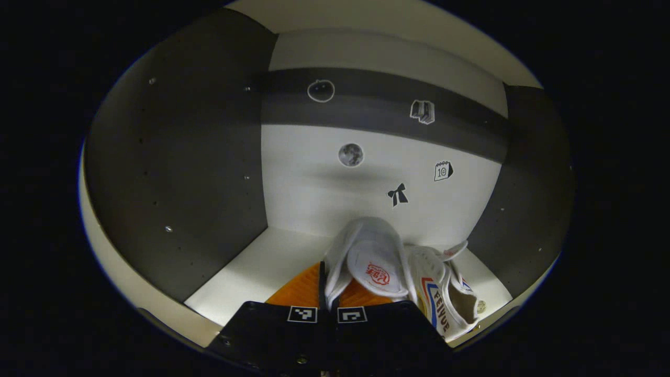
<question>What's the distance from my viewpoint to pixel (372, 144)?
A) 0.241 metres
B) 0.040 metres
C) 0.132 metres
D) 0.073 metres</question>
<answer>A</answer>
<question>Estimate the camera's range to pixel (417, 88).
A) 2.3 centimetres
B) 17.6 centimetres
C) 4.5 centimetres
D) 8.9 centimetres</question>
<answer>B</answer>
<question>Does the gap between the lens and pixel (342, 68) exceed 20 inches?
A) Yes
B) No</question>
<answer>B</answer>
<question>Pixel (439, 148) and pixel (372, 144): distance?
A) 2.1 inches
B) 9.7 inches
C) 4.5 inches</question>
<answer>C</answer>
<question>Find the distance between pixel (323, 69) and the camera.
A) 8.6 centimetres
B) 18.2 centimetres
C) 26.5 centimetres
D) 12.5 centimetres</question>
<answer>B</answer>
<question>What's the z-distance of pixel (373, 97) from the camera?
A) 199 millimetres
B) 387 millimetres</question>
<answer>A</answer>
